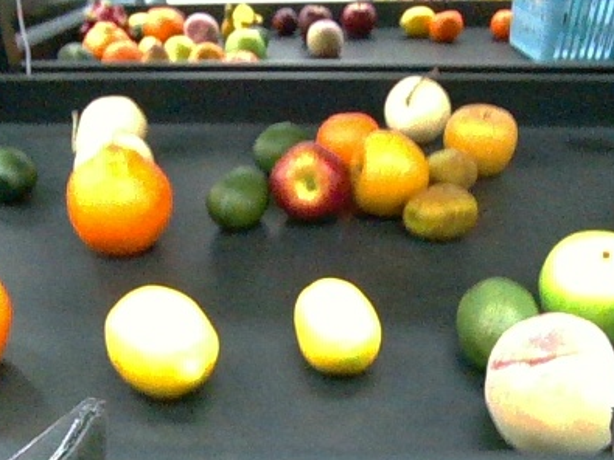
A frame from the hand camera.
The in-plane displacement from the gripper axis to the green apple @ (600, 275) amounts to 201 mm to the right and 145 mm down.
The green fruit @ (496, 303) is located 348 mm from the end effector's fingertips.
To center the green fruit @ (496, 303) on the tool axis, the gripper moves 123 mm to the right and 155 mm down.
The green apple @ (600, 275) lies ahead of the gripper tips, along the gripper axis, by 308 mm.
